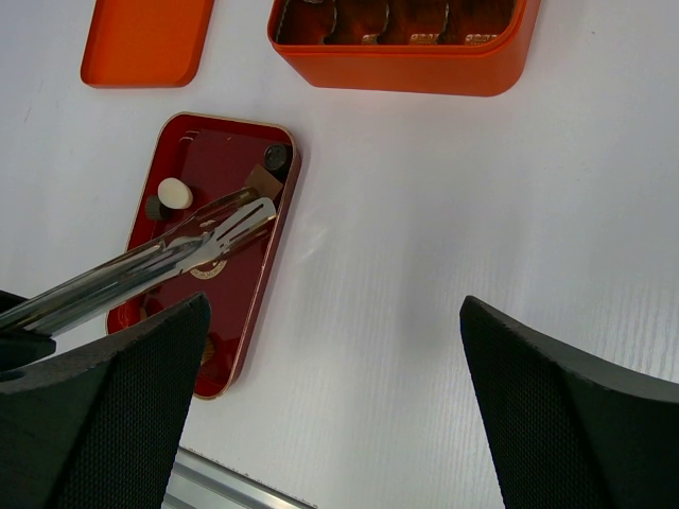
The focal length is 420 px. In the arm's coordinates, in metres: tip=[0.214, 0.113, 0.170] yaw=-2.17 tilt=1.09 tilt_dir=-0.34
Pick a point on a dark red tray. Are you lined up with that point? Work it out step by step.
Dark red tray: at (210, 153)
Where the gripper would land, going straight down: (438, 312)
Error right in the image ≈ -0.213 m
Error up in the image ≈ 0.152 m
Image right, in the arm's axes = (cos(yaw), sin(yaw)) = (cos(-2.17), sin(-2.17)) = (-0.564, -0.826)
Image up, in the arm's axes = (-sin(yaw), cos(yaw)) = (0.826, -0.564)
Move = error right × image right + error up × image up = -0.213 × (-0.564, -0.826) + 0.152 × (0.826, -0.564) = (0.246, 0.090) m
Target = tip + move = (0.214, 0.113) + (0.246, 0.090) = (0.460, 0.203) m
Distance to move = √(0.246² + 0.090²) = 0.262 m
Lined up (within 0.02 m)? 0.262 ≥ 0.02, so no
